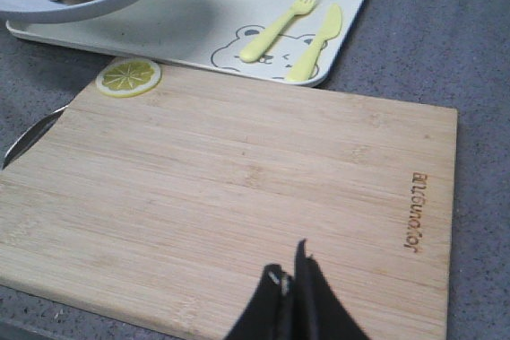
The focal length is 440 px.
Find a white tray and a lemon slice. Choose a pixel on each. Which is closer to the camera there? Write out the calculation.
White tray: pixel (195, 21), depth ~ 51.6 cm
Lemon slice: pixel (128, 77), depth ~ 41.3 cm
Comparison: 41.3 < 51.6
Closer: lemon slice
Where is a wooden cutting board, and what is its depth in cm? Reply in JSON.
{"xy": [148, 210], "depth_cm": 30.9}
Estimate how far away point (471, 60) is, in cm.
45.8
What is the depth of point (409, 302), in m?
0.258
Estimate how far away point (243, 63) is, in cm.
45.7
